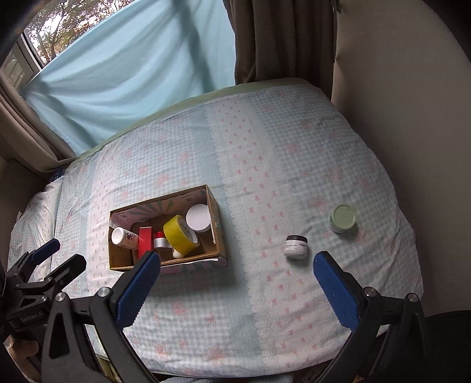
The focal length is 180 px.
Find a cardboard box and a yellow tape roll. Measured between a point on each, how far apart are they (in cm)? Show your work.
Cardboard box: at (217, 236), depth ~ 38.5 cm
Yellow tape roll: at (180, 234), depth ~ 39.0 cm
Difference across the image ~ 8.7 cm
Depth difference = 39.0 - 38.5 = 0.5 cm
Straight-line distance = sqrt(difference across the image**2 + depth difference**2) = sqrt(8.7**2 + 0.5**2) = 8.7 cm
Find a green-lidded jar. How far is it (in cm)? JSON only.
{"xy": [342, 218], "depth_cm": 38.6}
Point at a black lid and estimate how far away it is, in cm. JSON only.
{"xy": [297, 238], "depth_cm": 38.9}
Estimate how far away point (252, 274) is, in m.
0.414
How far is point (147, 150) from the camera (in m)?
0.640
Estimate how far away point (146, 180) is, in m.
0.582
